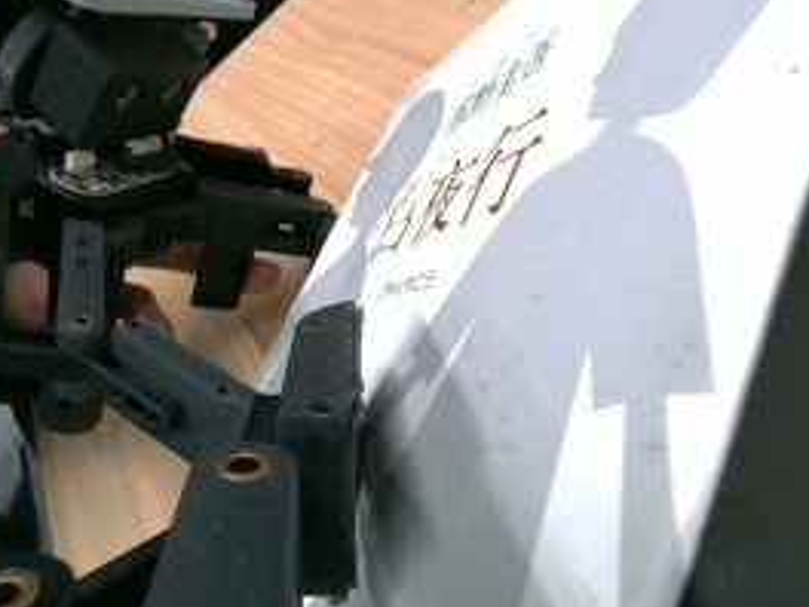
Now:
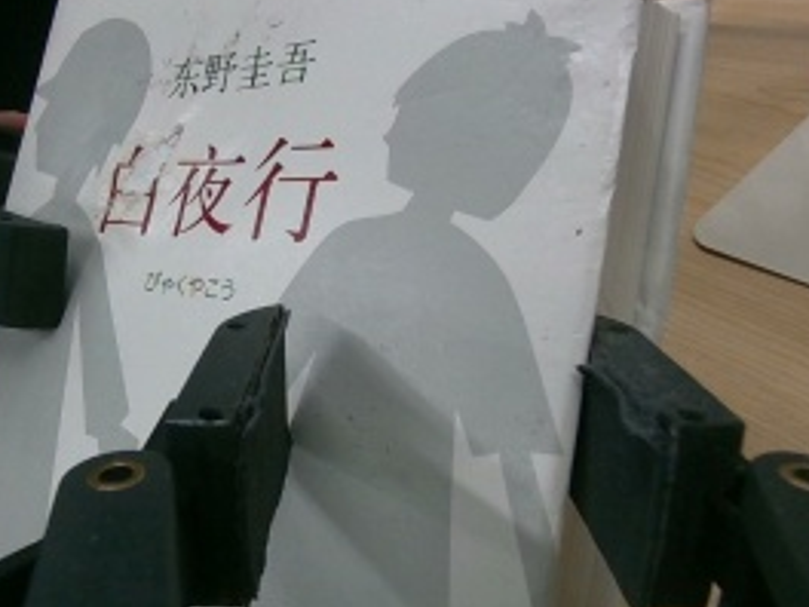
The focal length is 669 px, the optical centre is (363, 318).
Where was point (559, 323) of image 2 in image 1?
moved
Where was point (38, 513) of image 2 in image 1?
hidden
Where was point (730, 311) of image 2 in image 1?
out of view
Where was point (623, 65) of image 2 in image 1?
out of view
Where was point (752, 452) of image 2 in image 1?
out of view
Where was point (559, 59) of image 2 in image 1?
out of view
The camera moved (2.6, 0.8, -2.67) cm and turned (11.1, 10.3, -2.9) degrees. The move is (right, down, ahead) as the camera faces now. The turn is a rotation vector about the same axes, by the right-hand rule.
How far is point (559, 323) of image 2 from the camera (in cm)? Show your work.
In image 1: it moved, so can't triangulate
Depth by eye ≈ 8.3 cm
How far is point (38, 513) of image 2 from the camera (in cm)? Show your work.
In image 1: hidden, so can't triangulate
Depth by eye ≈ 14.0 cm
